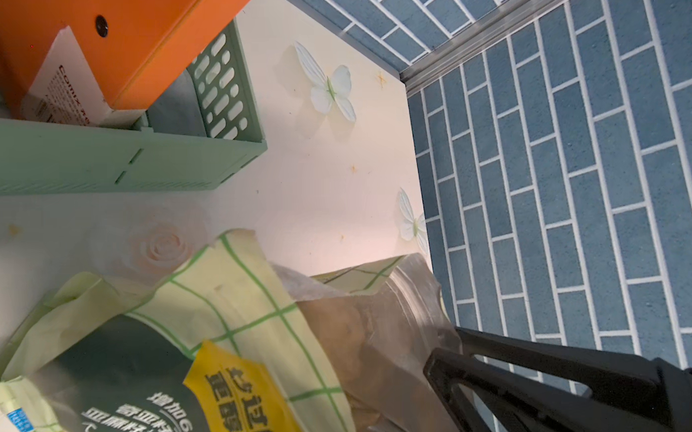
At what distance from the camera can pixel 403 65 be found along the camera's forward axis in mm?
656

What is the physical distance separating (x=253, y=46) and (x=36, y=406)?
352 mm

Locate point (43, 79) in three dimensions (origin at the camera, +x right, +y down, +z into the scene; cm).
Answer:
(-16.3, -6.8, 19.4)

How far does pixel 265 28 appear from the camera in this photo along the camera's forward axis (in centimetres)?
41.1

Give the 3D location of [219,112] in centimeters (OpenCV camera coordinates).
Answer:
(-10.4, -7.8, 28.9)

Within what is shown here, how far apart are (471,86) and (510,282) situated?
32.4 centimetres

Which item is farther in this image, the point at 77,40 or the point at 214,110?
the point at 214,110

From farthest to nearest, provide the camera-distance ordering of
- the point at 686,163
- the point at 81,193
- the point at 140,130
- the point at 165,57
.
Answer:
the point at 686,163 → the point at 81,193 → the point at 140,130 → the point at 165,57

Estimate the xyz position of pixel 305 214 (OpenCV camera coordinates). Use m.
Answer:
(-0.047, 0.002, 0.388)

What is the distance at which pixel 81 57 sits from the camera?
17.4cm

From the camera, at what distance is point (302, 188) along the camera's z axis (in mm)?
395

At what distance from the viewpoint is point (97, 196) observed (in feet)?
0.81

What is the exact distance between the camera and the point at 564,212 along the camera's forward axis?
490 mm

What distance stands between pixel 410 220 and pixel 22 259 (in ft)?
1.52

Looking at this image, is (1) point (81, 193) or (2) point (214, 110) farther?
(2) point (214, 110)

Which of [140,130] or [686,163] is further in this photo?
[686,163]

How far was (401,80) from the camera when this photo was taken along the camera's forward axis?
0.67 m

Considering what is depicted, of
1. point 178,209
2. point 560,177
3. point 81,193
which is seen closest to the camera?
point 81,193

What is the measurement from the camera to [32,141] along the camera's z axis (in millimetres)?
168

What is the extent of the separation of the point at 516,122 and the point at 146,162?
1.732 ft

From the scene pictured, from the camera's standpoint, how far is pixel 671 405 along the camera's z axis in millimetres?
106

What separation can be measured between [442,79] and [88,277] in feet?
2.00

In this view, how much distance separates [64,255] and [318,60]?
360 millimetres
